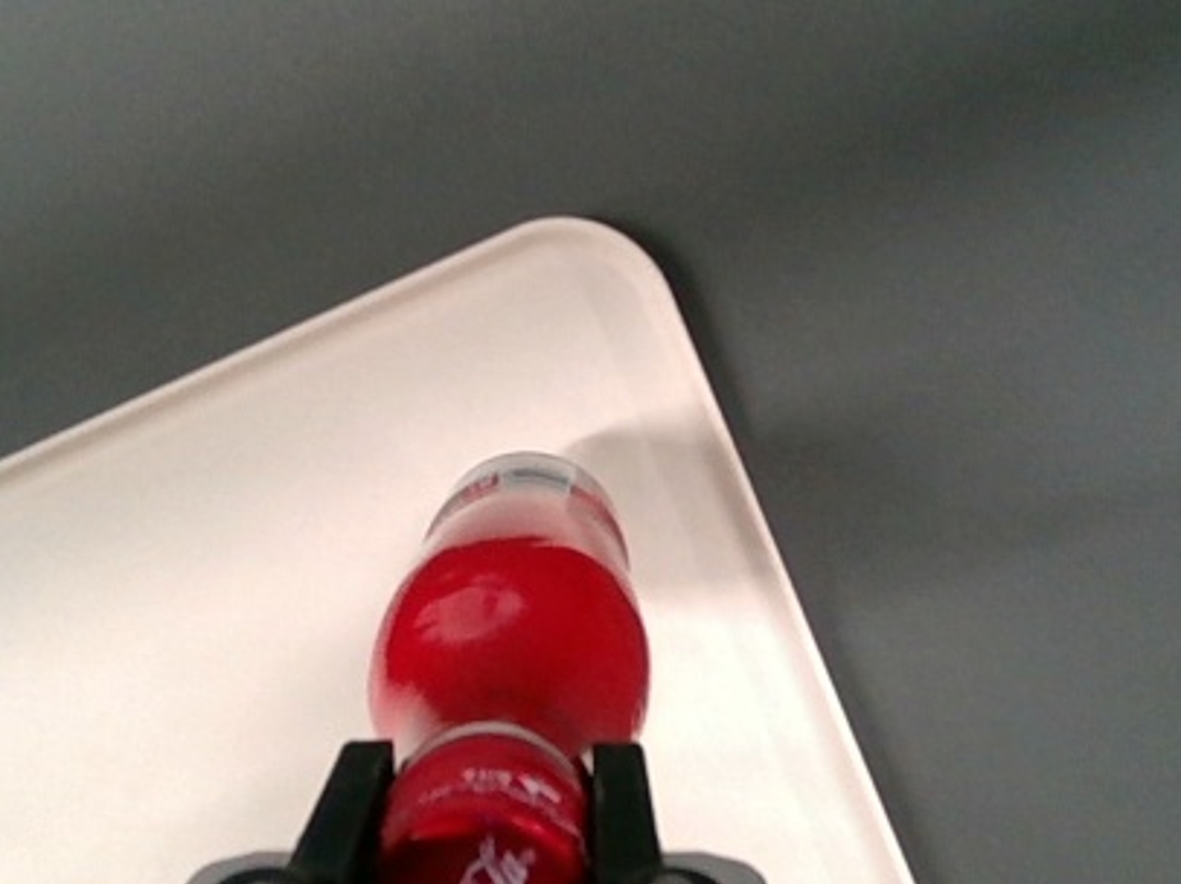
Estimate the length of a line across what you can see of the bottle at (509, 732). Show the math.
Actual span ≈ 3.9 cm
Opposite edges: (382, 732), (635, 732)
Apparent span = 635 − 382 = 253 px
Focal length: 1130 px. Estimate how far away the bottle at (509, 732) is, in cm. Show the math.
Distance = focal length × actual span ÷ apparent span = 1130 × 3.9 ÷ 253 = 17.4 cm
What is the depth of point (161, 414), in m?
0.359
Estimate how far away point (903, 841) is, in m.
0.340
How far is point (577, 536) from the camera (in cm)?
19.2
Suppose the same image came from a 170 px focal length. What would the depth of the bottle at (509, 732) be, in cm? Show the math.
Distance = focal length × actual span ÷ apparent span = 170 × 3.9 ÷ 253 = 2.6 cm
